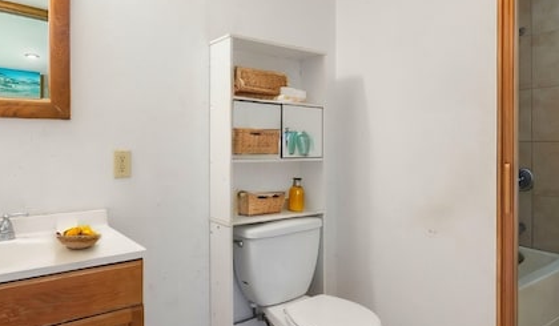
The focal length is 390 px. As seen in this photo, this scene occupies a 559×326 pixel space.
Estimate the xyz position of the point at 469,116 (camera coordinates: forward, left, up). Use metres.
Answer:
(1.70, -0.84, 0.21)

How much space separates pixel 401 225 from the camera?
1990 millimetres

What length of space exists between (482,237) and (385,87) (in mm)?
872

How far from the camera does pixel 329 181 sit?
7.63ft

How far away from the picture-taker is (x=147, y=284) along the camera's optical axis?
1707 mm

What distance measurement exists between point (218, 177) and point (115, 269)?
0.70 meters

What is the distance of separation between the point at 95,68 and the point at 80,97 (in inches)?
5.2

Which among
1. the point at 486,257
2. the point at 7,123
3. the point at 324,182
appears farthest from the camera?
the point at 324,182

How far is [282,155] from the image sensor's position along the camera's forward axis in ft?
6.26

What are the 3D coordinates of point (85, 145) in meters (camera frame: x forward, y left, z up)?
(1.54, 0.77, 0.07)

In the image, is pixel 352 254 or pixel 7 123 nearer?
pixel 7 123

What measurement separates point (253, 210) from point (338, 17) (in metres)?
1.29

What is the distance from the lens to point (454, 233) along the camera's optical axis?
5.79ft

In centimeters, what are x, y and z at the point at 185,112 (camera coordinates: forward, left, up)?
(178, 43, 24)

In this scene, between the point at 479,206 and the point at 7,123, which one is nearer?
the point at 7,123

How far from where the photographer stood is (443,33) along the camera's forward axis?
5.83 ft

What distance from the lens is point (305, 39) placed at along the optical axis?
2.20 metres

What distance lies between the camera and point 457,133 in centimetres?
174

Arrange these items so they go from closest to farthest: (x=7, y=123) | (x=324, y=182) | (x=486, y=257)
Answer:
(x=7, y=123), (x=486, y=257), (x=324, y=182)

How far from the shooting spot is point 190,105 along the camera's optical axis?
1.79 metres

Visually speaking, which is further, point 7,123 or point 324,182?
point 324,182

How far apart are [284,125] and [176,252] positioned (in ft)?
2.55

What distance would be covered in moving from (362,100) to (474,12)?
2.31 ft
